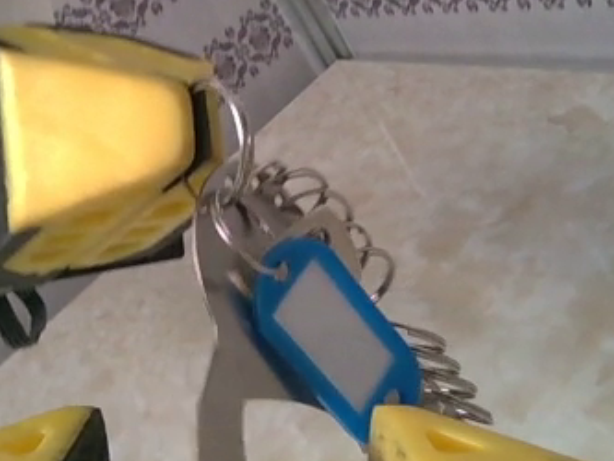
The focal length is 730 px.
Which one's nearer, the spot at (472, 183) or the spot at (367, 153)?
the spot at (472, 183)
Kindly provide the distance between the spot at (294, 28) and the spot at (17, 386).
approx. 52.0 cm
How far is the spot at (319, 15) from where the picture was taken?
approx. 87.5 cm
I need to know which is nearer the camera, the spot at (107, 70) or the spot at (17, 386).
the spot at (107, 70)
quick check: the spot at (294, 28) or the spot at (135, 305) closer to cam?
the spot at (135, 305)
